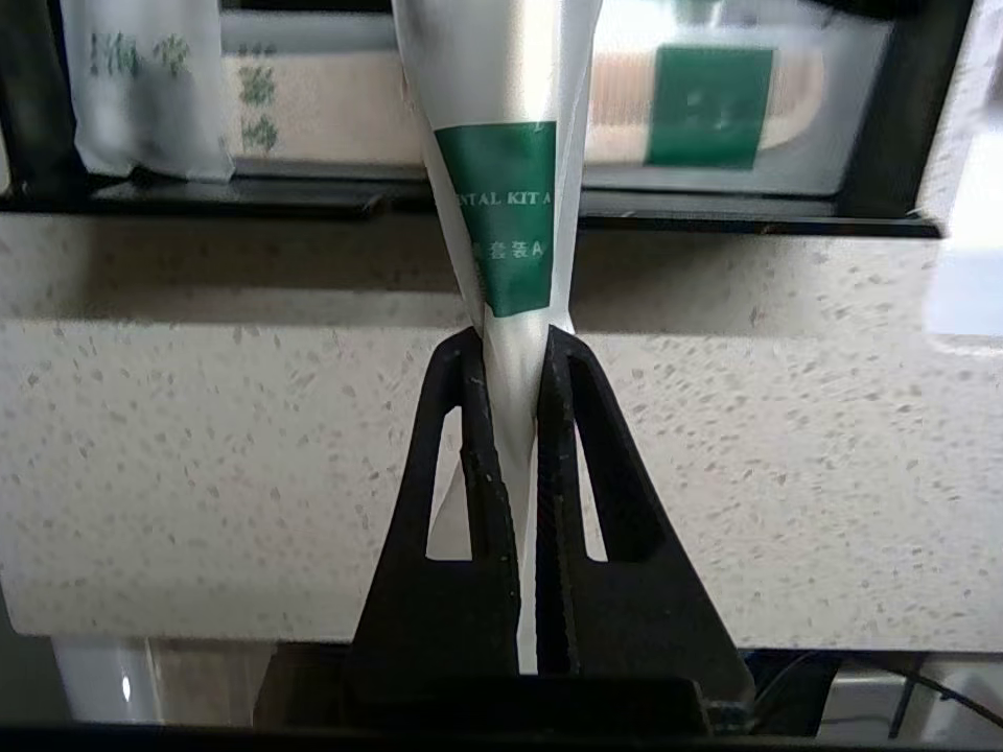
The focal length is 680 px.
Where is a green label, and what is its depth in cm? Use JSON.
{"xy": [710, 85], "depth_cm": 16.6}
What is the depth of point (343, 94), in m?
0.171
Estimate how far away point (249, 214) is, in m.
0.148
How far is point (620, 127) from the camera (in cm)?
17.2
